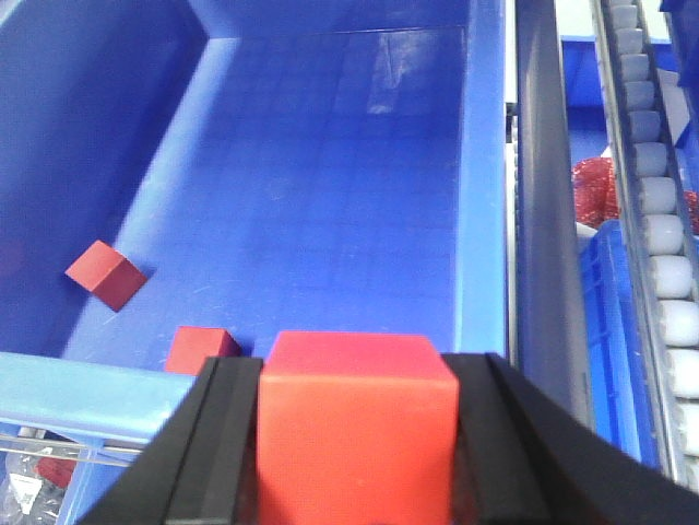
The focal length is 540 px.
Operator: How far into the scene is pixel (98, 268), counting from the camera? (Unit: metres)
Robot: It's roughly 0.404 m from the lens.
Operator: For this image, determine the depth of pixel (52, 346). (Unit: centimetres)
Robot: About 40.3 cm.
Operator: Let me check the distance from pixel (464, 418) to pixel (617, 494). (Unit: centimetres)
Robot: Estimated: 2.8 cm.
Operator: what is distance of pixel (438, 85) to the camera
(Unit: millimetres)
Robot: Around 498 mm.
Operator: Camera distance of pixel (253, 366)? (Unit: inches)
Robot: The camera is 3.9 in from pixel (253, 366).
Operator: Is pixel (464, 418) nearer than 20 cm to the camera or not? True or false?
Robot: True.
